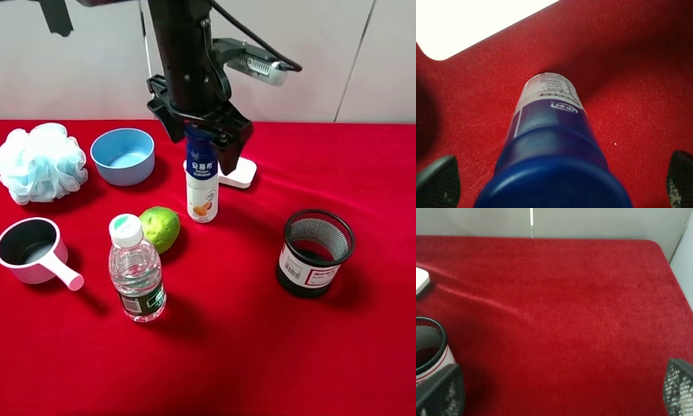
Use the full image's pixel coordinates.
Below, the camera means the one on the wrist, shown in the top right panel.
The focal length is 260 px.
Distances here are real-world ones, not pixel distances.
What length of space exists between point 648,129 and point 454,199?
19.4cm

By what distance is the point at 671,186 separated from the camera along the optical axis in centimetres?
12.3

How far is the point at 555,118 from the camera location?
10.8 cm

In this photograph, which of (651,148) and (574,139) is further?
(651,148)

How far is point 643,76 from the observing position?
0.241 m

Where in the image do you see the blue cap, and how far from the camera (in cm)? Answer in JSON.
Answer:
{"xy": [554, 173], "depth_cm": 7.1}

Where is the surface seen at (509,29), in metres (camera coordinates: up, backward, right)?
(0.064, -0.224, -0.041)

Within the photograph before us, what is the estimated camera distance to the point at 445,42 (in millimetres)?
207

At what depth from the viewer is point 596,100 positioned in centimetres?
24.5

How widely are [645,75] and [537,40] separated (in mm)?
103

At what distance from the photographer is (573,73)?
237 mm

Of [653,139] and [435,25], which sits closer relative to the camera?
[435,25]

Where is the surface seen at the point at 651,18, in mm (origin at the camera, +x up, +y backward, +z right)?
(75, -227, 81)

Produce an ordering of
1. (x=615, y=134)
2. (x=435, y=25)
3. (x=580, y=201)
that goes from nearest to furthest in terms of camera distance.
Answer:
(x=580, y=201)
(x=435, y=25)
(x=615, y=134)

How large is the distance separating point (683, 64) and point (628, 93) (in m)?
0.055

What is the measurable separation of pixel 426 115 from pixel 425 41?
0.071 metres

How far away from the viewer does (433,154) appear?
0.253 m

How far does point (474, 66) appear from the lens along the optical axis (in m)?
0.231
